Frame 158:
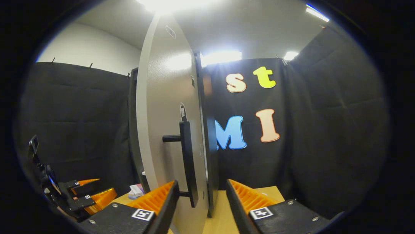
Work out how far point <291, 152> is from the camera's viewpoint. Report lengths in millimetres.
801

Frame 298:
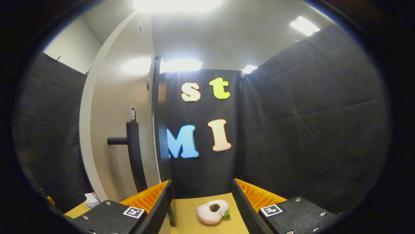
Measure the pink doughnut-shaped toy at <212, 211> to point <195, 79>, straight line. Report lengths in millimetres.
1211

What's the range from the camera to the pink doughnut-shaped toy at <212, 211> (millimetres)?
433

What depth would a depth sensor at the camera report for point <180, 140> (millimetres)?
946

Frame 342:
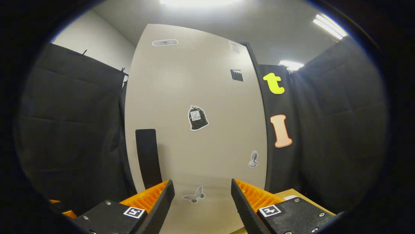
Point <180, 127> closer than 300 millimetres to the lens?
Yes

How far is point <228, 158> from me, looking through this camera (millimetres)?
262

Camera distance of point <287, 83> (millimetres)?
1004

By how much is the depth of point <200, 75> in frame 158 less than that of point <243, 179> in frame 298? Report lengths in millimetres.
440

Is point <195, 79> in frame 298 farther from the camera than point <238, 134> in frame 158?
Yes

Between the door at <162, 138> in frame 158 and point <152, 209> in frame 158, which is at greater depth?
door at <162, 138> in frame 158

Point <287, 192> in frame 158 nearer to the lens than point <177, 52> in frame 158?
No

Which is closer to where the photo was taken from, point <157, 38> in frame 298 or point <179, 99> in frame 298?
point <179, 99> in frame 298

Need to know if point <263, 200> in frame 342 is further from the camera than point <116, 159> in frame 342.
No

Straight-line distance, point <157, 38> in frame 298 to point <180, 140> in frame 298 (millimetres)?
2032

